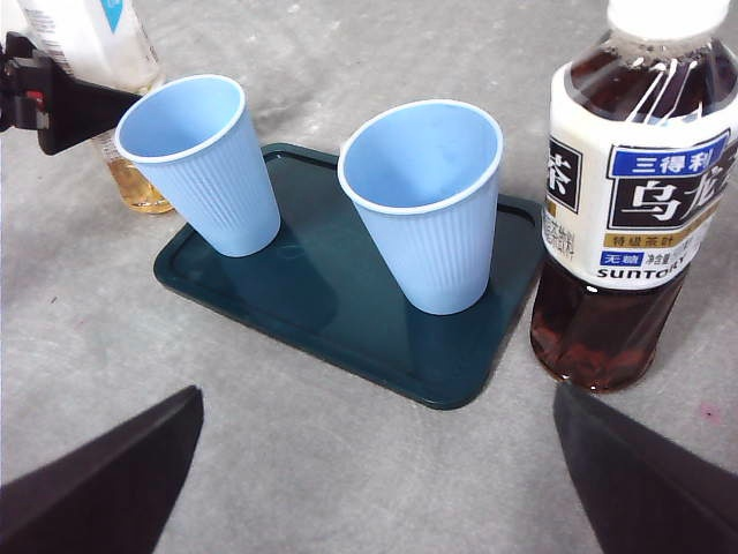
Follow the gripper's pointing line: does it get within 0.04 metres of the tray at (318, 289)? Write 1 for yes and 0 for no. 0
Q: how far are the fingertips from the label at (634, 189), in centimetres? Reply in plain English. The distance separating the label at (634, 189) from the fingertips is 11 centimetres.
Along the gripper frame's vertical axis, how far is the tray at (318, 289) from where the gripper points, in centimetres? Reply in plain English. The up/down offset of the tray at (318, 289) from the tool axis, in the tool frame, is 7 centimetres down.
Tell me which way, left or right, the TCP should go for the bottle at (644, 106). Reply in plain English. Measured against the claw, the bottle at (644, 106) lies right.
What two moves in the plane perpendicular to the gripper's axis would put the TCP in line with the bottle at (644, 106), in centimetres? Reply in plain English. In the end effector's frame, pointing the fingers straight at the bottle at (644, 106) calls for a shift of 8 centimetres to the right and 6 centimetres up.
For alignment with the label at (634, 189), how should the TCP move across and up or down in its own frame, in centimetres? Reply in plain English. Aligning the claw with the label at (634, 189) in the tool frame takes 8 centimetres to the right and 4 centimetres up.
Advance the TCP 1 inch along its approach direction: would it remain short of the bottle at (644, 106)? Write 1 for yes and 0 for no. 1
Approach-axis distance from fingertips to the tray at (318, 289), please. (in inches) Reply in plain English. The forward offset of the tray at (318, 289) from the gripper's fingertips along the tool axis is 9 inches.
